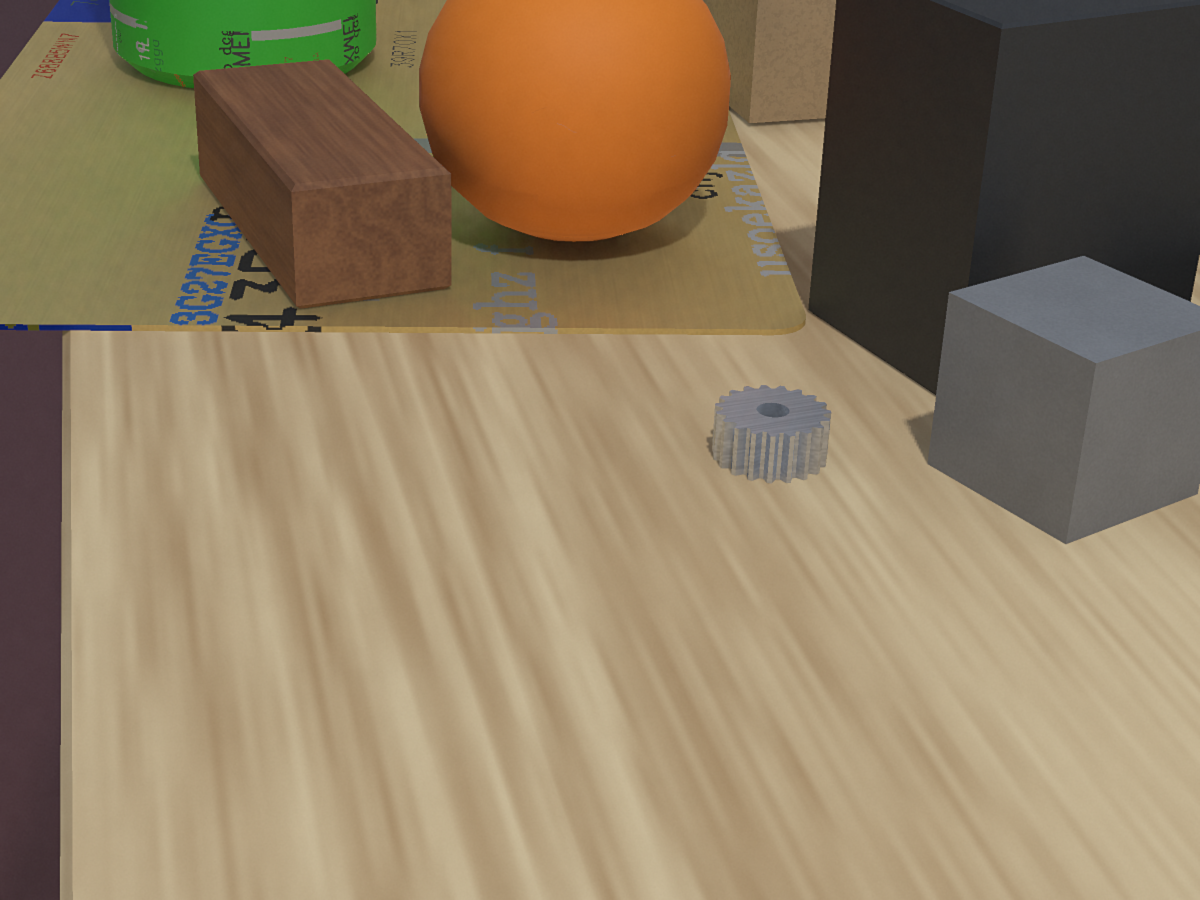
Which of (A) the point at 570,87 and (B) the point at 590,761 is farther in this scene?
(A) the point at 570,87

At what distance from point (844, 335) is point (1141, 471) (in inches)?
3.96

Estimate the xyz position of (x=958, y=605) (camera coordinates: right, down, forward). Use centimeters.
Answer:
(6.7, 2.9, 35.9)

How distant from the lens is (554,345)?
0.456 m

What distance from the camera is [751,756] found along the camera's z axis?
0.315 meters

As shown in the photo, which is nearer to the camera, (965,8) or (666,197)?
(965,8)

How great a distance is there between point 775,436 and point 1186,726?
105mm

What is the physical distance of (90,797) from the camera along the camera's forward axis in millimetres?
300

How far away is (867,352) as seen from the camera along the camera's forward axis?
1.505 ft

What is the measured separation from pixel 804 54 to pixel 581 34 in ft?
0.510

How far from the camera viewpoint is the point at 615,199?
0.480m

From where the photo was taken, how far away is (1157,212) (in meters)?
0.438

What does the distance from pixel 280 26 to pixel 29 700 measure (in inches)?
44.98

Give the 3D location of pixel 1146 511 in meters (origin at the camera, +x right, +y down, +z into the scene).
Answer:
(0.111, 0.013, 0.392)

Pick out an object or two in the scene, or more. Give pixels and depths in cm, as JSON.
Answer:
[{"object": "gear", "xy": [771, 433], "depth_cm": 39.5}]

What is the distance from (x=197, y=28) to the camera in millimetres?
604

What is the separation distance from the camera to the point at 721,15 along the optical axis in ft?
2.034

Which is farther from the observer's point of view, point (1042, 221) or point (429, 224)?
point (429, 224)
